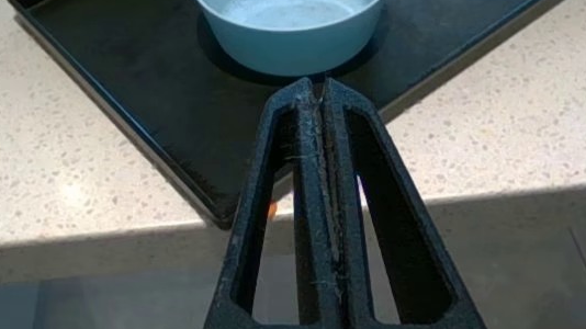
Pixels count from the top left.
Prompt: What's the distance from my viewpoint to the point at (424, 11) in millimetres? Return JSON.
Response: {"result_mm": 444}

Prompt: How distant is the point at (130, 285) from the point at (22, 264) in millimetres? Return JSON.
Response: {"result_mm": 901}

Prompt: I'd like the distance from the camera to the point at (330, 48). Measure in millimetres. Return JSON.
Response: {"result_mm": 392}

